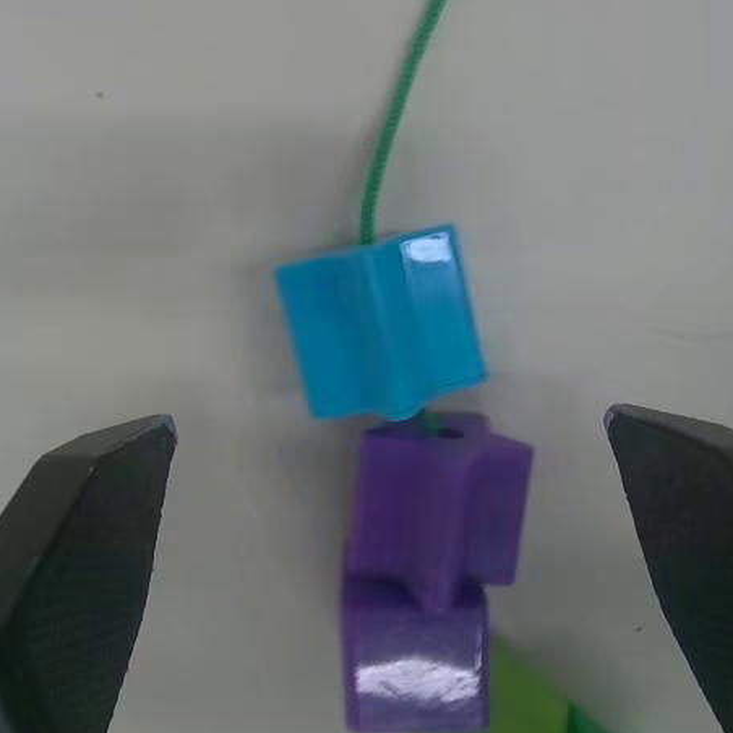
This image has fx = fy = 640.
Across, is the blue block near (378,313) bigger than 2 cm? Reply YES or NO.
YES
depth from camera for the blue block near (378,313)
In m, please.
Somewhere near 0.108 m.
